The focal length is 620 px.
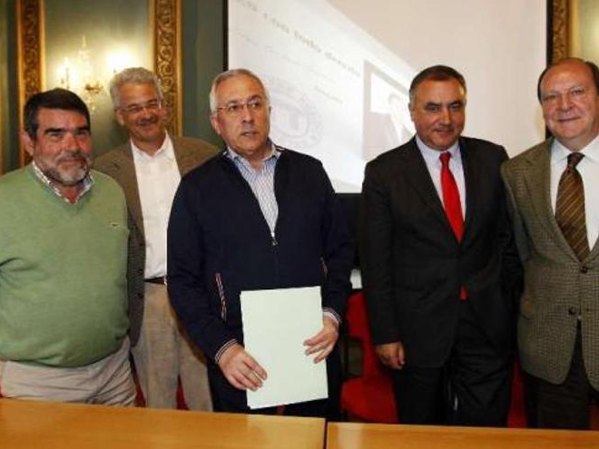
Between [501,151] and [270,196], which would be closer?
[270,196]

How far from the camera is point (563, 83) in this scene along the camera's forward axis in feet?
6.26

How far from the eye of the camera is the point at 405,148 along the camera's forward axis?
7.34ft

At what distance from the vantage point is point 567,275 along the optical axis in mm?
1857

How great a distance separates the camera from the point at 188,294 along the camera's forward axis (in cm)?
183

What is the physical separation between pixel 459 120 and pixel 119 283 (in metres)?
1.25

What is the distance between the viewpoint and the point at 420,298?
2145 millimetres

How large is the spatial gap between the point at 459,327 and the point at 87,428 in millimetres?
1245

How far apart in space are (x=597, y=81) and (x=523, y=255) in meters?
0.61

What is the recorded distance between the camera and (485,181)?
2.15 meters

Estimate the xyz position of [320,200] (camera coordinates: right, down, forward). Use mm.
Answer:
(67, -74, 1940)

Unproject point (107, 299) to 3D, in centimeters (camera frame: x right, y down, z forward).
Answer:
(-58, 23, 190)

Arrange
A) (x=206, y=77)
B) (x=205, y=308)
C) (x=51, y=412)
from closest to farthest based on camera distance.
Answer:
(x=51, y=412) < (x=205, y=308) < (x=206, y=77)

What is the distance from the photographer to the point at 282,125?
409 cm

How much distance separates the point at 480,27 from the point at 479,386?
2.54 m

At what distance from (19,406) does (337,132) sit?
9.34 ft

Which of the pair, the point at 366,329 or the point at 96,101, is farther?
the point at 96,101

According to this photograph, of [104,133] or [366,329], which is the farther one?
[104,133]

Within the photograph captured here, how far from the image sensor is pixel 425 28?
3.95 meters

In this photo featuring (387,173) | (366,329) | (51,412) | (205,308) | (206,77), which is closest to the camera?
(51,412)

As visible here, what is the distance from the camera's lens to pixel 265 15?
13.4ft

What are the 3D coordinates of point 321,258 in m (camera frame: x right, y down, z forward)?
(0.07, 0.10, 1.92)

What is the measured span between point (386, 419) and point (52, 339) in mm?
1506
